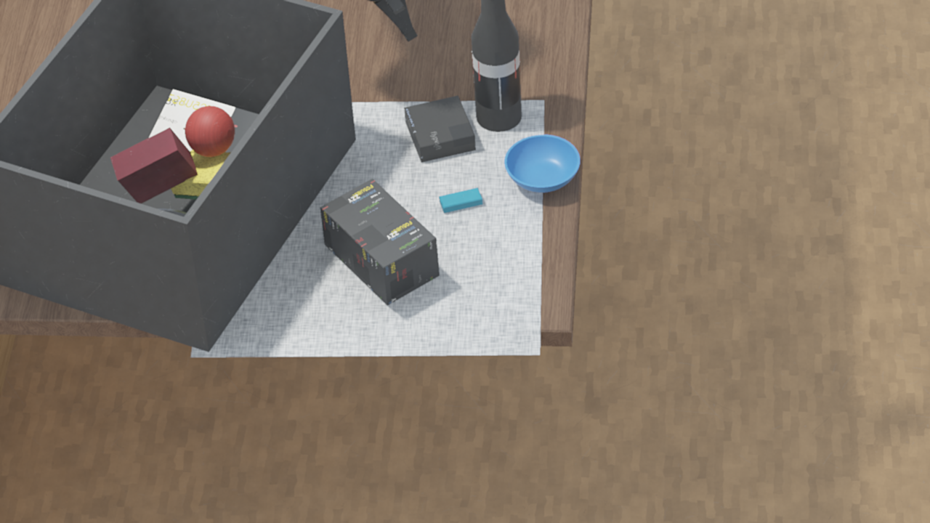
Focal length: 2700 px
**Camera distance of the block at x=154, y=165?**
3.31 meters

**The bowl at x=542, y=163 is how far from the camera?**
3.45 meters

**What's the distance from my viewpoint to the box at x=439, y=128?**
3.47 meters

**is the camera less than 9 meters away from point x=404, y=83
(Y/N)**
Y

**Looking at this photo, what's the depth of point x=147, y=114?**
3.55 meters

